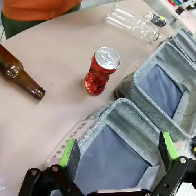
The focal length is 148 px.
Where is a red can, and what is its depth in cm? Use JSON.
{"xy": [101, 70], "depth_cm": 27.3}
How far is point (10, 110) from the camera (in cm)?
26.1
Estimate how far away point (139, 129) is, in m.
0.331
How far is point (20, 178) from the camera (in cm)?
22.0
